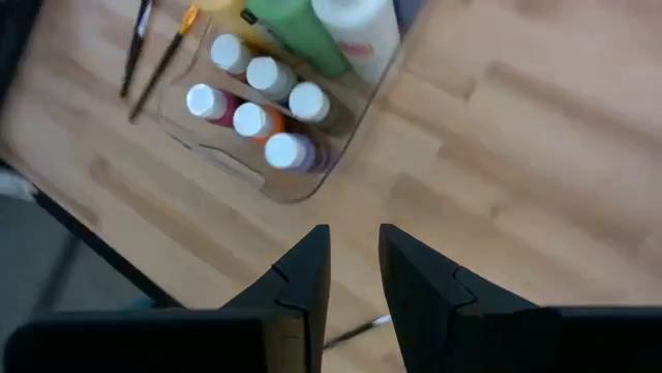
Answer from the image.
Question: Need depth of point column 424, row 200 from the camera. [meters] Just the number.
Answer: 0.33

Question: Need depth of point column 622, row 152 from the camera. [meters] Just the number.
Answer: 0.28

Question: Need depth of point column 264, row 173 from the camera. [meters] Just the number.
Answer: 0.38

Question: Need depth of point column 148, row 158 from the camera. [meters] Just the number.
Answer: 0.42

